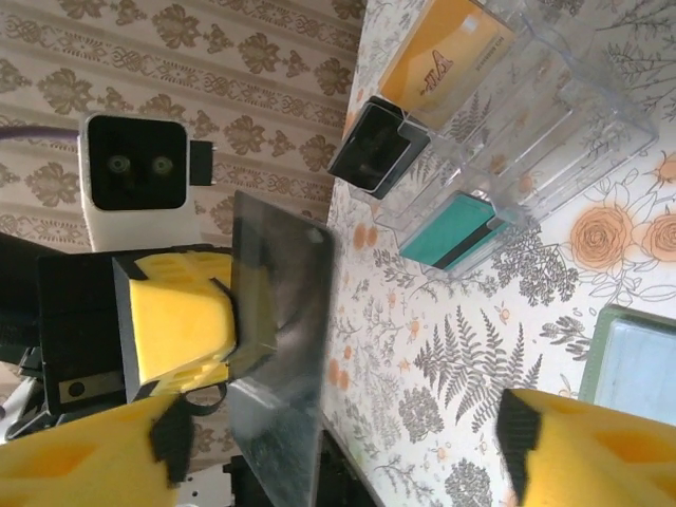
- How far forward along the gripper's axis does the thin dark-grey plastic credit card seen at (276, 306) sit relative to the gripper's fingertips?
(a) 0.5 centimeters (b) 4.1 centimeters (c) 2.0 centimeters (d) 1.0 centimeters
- c
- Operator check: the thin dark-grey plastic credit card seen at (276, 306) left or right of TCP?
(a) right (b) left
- b
